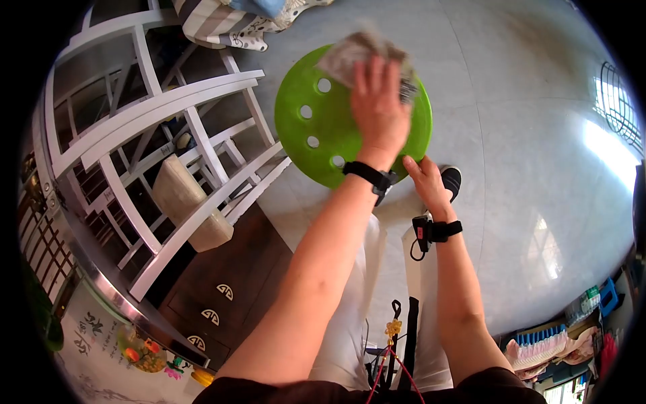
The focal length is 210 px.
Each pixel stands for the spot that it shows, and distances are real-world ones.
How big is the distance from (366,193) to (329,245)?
8.7cm

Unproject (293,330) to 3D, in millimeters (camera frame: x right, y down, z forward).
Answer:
(-44, 129, 195)

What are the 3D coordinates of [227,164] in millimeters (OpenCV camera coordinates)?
(-516, -223, 886)

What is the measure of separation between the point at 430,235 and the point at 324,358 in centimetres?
32.0

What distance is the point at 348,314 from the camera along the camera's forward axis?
408mm

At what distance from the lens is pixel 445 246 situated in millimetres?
321

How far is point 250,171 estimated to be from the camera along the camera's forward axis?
579 millimetres

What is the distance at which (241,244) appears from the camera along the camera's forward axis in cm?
84.6

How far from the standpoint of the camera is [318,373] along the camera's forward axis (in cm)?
32.4

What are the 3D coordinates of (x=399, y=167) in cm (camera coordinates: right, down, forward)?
(12.9, -8.6, 38.9)

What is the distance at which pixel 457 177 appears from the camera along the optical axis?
0.630 metres

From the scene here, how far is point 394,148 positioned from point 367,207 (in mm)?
96

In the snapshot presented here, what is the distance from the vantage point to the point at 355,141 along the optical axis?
1.257 ft

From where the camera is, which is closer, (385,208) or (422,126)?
(422,126)

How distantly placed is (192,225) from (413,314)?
1.751 ft

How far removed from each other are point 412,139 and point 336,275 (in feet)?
0.869

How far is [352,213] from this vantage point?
0.282 meters

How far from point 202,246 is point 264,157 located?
360 mm

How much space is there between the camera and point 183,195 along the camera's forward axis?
0.434 meters
